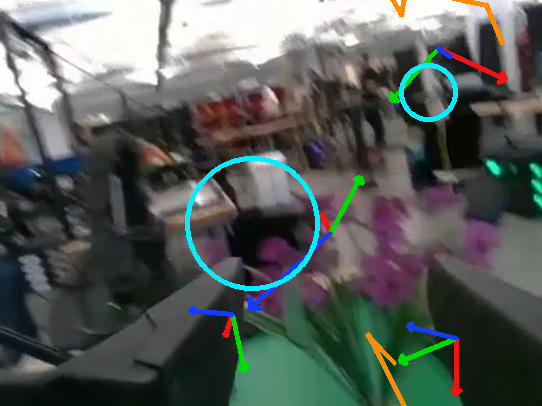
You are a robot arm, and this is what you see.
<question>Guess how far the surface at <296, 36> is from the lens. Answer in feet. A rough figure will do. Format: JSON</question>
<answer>{"estimate_ft": 16}</answer>
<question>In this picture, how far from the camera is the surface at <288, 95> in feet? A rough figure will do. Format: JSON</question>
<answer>{"estimate_ft": 16}</answer>
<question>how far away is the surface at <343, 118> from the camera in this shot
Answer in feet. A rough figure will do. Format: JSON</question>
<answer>{"estimate_ft": 16}</answer>
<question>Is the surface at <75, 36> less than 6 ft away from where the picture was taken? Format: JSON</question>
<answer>{"estimate": false}</answer>
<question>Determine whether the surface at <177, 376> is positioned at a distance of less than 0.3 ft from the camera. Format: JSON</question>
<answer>{"estimate": true}</answer>
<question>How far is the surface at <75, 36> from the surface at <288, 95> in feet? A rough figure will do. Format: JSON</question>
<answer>{"estimate_ft": 7}</answer>
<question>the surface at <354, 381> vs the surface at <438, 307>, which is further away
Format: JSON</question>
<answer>{"estimate": "surface at <354, 381>"}</answer>
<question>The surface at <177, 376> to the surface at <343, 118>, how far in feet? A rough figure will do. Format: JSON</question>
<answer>{"estimate_ft": 17}</answer>
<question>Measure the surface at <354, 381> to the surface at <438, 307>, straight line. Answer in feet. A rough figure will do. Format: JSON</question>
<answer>{"estimate_ft": 1}</answer>
